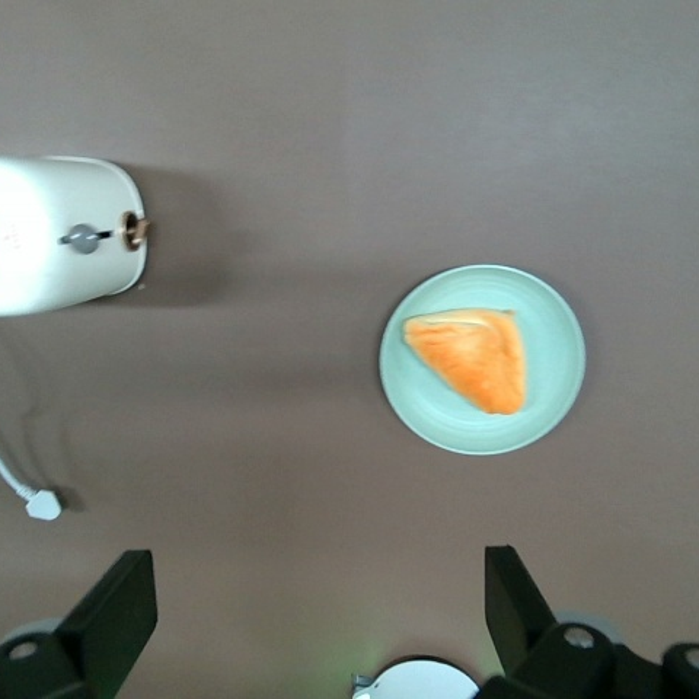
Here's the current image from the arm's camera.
Query: Drag the cream-white toaster horizontally toward the nearest side edge of the frame. Which of its sides is at the back, left or right?
Result: Right
Query: To get the cream-white toaster centred in the shot as soon as possible, should the camera turn right or left?
Result: Left
